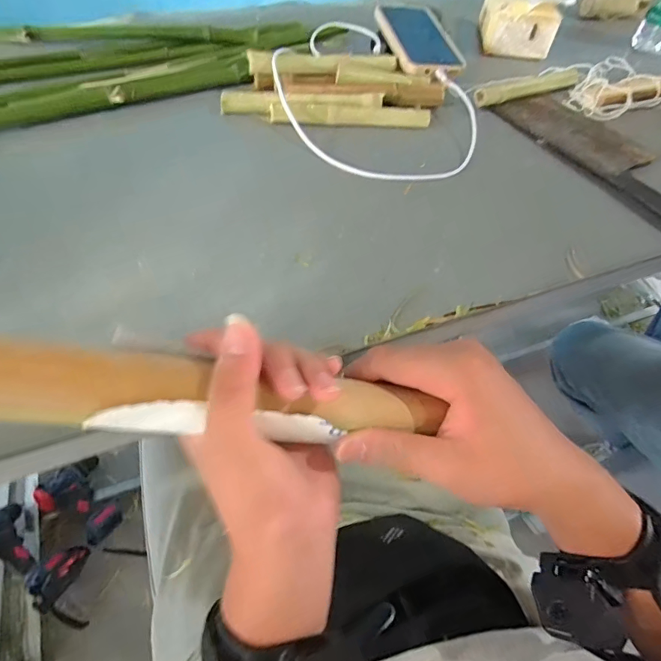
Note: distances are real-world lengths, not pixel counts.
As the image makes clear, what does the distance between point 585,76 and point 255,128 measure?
448 millimetres

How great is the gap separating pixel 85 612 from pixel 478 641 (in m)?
0.904

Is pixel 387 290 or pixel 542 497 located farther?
pixel 387 290

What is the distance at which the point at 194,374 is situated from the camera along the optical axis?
20.9 centimetres

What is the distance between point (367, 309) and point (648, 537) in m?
0.221

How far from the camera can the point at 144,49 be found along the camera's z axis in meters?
0.572

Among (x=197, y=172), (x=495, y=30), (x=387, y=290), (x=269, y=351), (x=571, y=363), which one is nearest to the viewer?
(x=269, y=351)

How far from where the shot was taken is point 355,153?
1.536 feet

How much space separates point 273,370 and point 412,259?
201 millimetres

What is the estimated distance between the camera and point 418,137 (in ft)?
1.598

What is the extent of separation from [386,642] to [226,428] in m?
0.208

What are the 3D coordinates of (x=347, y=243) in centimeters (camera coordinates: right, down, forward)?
(1.5, -7.7, 38.1)

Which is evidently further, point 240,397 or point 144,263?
point 144,263

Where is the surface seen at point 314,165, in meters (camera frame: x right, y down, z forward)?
(-0.016, -0.168, 0.441)

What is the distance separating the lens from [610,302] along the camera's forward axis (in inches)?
57.50

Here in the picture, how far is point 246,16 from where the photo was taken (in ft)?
2.186

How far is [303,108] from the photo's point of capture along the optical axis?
489mm

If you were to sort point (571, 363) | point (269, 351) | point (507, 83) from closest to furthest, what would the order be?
1. point (269, 351)
2. point (507, 83)
3. point (571, 363)

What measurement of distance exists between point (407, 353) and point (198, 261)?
8.11 inches

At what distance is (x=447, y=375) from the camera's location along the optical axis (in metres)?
0.228

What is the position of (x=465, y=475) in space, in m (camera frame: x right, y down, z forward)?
(0.068, 0.073, 0.220)

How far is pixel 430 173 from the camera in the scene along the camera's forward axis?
457 mm

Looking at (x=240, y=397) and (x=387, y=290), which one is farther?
(x=387, y=290)
